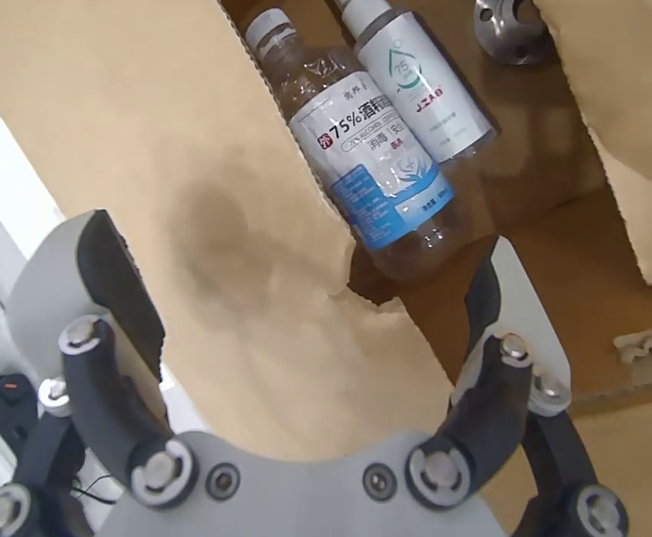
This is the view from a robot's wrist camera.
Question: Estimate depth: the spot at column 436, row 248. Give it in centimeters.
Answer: 21.9

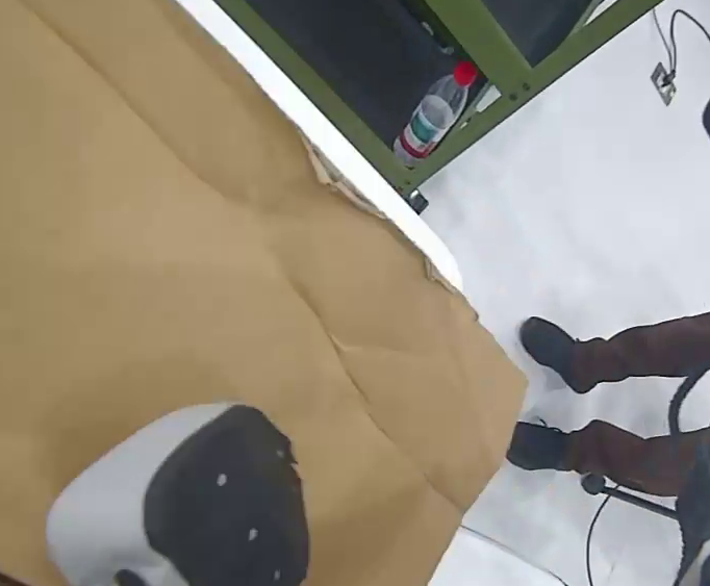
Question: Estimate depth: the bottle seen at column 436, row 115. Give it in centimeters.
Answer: 89.2

